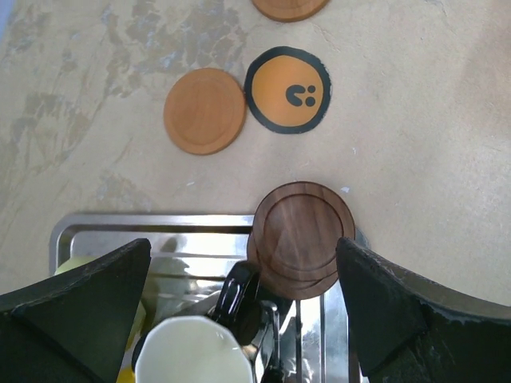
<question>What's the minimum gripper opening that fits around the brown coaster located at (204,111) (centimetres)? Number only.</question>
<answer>9.0</answer>
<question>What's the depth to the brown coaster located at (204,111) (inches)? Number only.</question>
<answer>12.6</answer>
